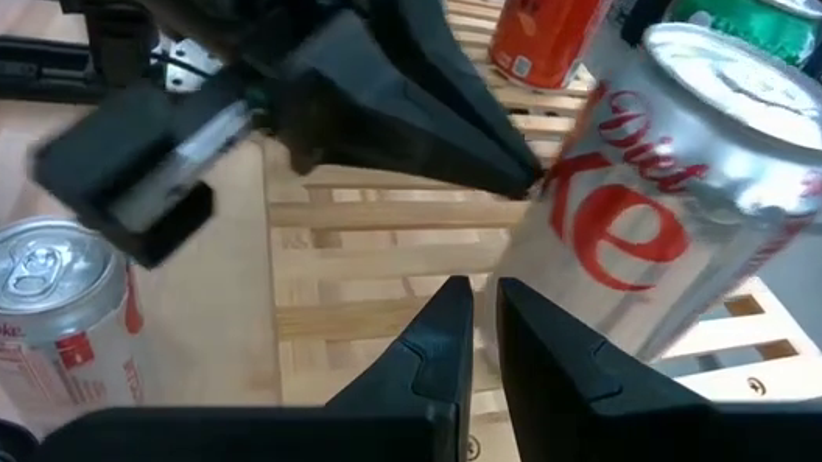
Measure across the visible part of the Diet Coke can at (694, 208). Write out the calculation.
True size ≈ 5.7 cm
Endpoints: (569, 137), (773, 253)
Size in the image = √((773 - 569)² + (253 - 137)²) = 235 px
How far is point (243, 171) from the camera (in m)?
0.459
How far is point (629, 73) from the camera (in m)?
0.124
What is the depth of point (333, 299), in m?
0.193
